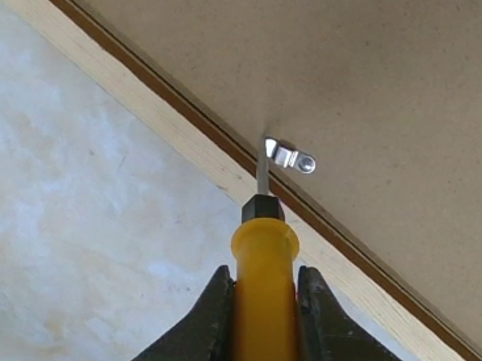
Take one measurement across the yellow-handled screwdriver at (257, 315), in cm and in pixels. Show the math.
Real size ≈ 1.3 cm
Edges: (234, 315), (294, 315)
Apparent size = 294 - 234 = 60 px
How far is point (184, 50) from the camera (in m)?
0.215
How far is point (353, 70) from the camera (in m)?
0.198
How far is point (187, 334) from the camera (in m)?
0.102
